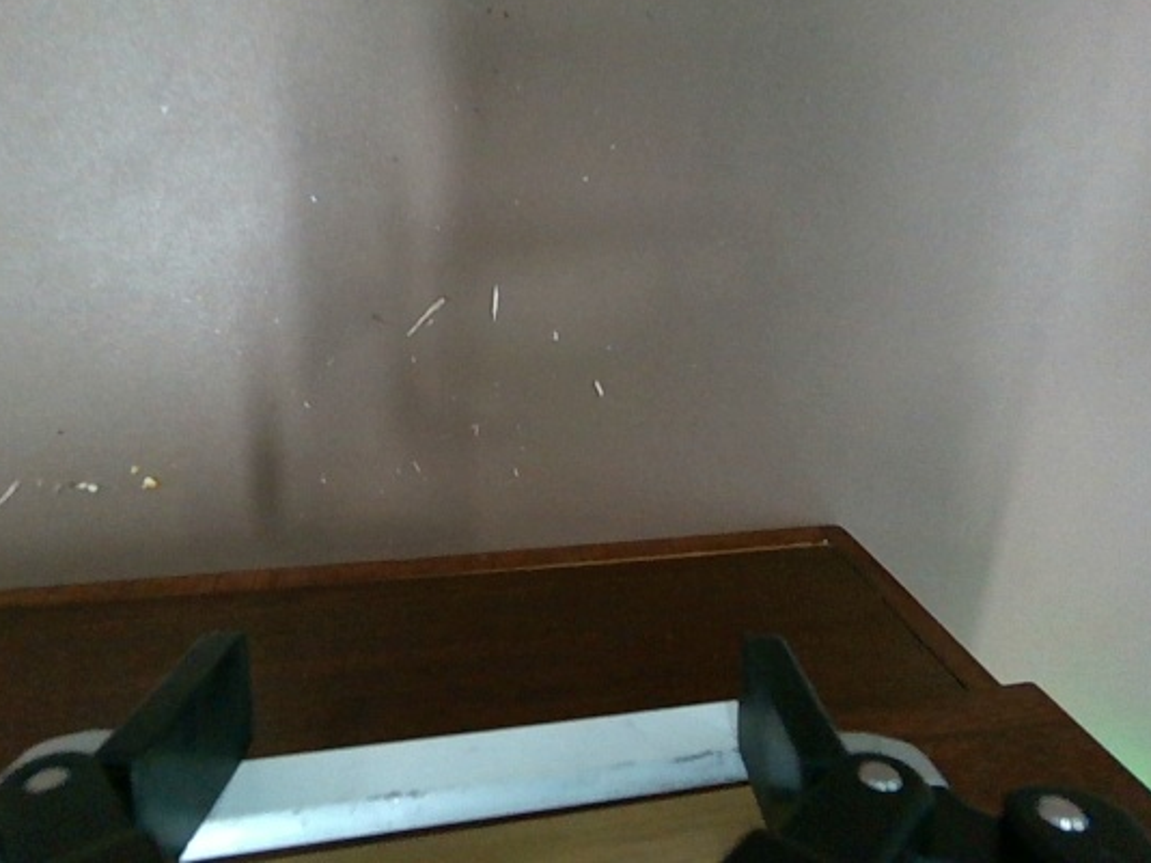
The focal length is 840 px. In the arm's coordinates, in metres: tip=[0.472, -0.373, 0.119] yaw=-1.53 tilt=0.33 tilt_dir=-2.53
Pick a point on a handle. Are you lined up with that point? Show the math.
Handle: at (477, 777)
Going straight down, the gripper lands at: (445, 406)
Offset right in the image ≈ -0.005 m, after correcting for the viewing angle (in raw pixels, the point is right of the landing spot)
Offset up in the image ≈ -0.029 m
Image right, in the arm's axes = (cos(yaw), sin(yaw)) = (cos(-1.53), sin(-1.53)) = (0.041, -0.999)
Image up, in the arm's axes = (-sin(yaw), cos(yaw)) = (0.999, 0.041)
Move = offset right × image right + offset up × image up = -0.005 × (0.041, -0.999) + (-0.029) × (0.999, 0.041) = (-0.029, 0.004) m
New position = tip + move = (0.472, -0.373) + (-0.029, 0.004) = (0.443, -0.369) m
Length of the move = √((-0.029)² + 0.004²) = 0.029 m
Lined up (within 0.02 m)? 0.029 ≥ 0.02, so no
